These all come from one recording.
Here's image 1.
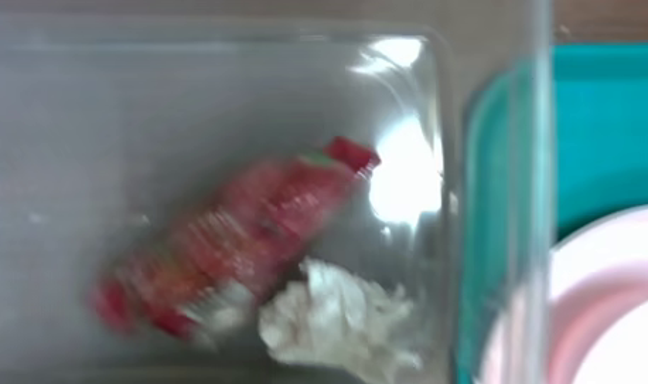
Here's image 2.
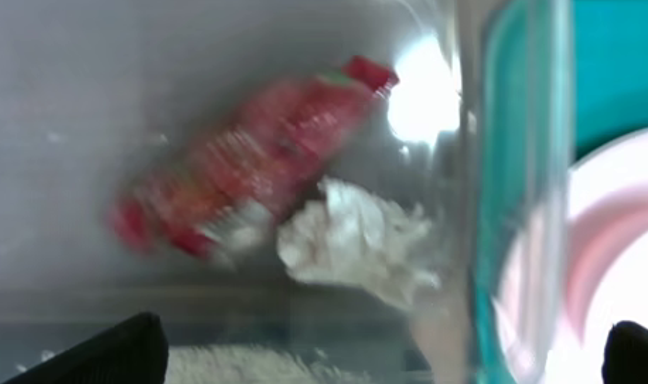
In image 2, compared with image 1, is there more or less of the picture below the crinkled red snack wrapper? More.
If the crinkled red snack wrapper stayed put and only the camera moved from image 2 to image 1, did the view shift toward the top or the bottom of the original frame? The top.
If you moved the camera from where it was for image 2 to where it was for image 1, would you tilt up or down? Up.
